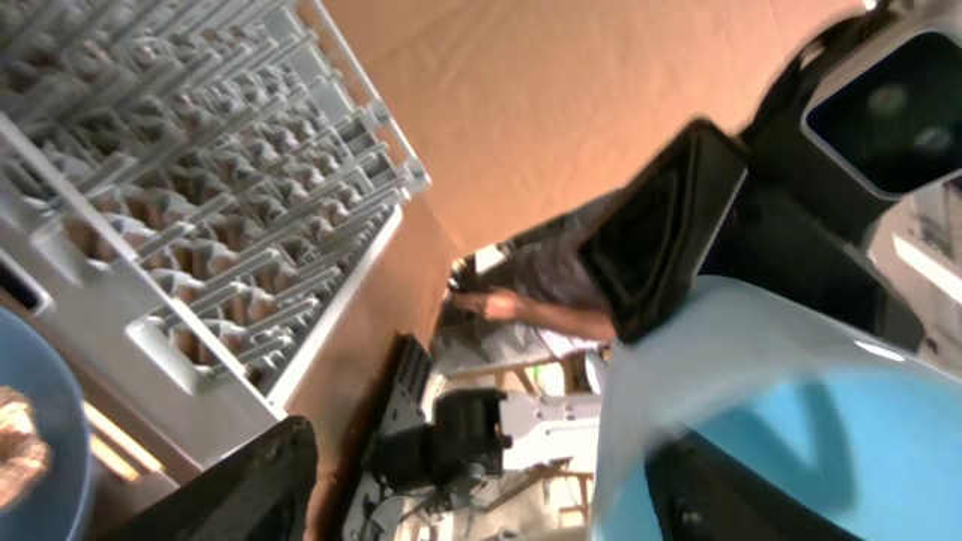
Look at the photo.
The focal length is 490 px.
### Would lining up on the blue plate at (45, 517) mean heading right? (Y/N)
N

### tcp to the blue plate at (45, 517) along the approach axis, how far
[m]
Estimated 0.098m.

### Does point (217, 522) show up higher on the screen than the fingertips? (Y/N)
N.

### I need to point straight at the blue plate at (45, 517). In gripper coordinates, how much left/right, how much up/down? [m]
It's 0.227m left and 0.153m down.

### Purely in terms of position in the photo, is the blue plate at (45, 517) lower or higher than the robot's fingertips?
The blue plate at (45, 517) is lower in the photo.

